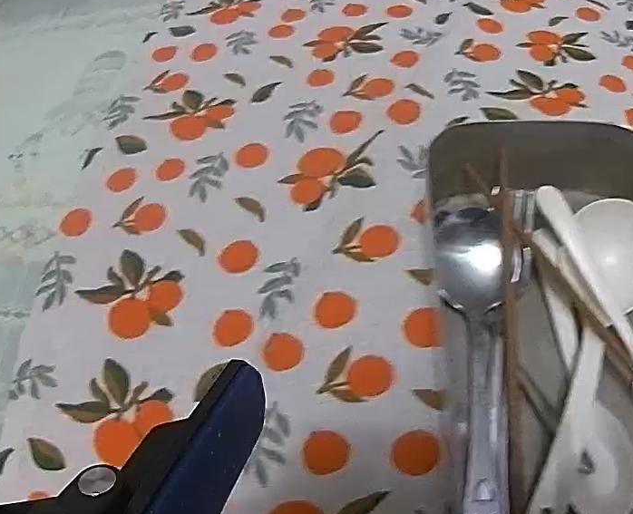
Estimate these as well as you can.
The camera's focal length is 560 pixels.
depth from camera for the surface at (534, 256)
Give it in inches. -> about 10 inches
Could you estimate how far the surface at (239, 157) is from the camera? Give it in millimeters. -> about 346 millimeters
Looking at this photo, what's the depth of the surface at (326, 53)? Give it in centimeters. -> about 40 centimeters
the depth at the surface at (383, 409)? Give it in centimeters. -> about 25 centimeters
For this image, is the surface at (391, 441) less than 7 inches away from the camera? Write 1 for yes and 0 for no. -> 0
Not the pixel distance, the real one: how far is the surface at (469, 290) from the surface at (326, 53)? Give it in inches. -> about 9 inches
